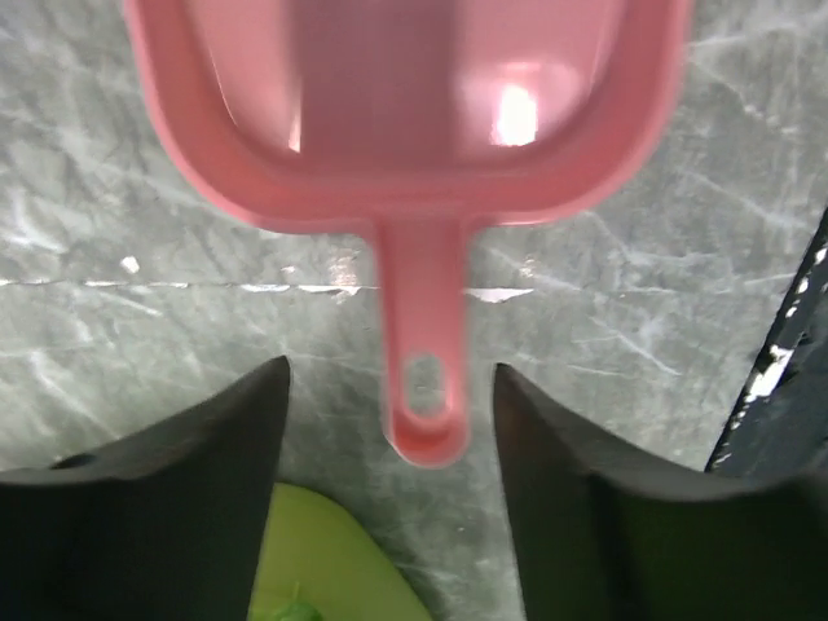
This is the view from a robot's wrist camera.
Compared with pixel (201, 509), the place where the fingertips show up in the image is higher.
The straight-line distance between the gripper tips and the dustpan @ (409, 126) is 8 cm.
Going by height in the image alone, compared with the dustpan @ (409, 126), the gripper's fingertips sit lower.
